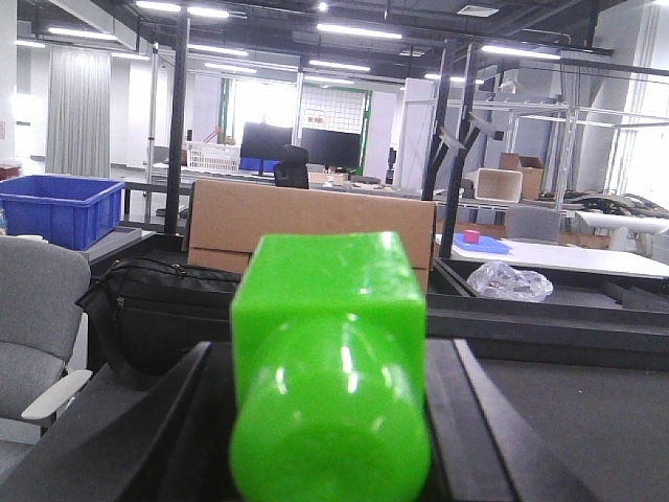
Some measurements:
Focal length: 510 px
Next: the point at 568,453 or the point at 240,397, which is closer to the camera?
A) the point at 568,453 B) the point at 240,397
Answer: B)
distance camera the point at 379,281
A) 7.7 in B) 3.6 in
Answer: B)
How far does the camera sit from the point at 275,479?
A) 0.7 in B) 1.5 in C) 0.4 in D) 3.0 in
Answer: D)
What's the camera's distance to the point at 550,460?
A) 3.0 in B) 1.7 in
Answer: A)
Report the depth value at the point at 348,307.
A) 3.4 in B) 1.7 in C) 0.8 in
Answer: A)
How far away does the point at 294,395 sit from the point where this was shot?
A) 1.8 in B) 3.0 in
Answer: B)
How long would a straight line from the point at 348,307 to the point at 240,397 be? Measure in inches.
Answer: 0.9 in.
